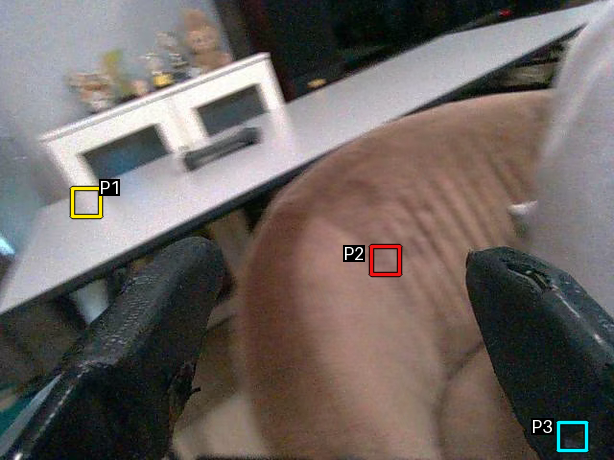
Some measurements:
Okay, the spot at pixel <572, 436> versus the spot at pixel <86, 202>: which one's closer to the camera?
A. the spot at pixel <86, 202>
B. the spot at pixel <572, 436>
B.
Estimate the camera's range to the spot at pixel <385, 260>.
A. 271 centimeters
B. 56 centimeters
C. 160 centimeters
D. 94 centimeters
B.
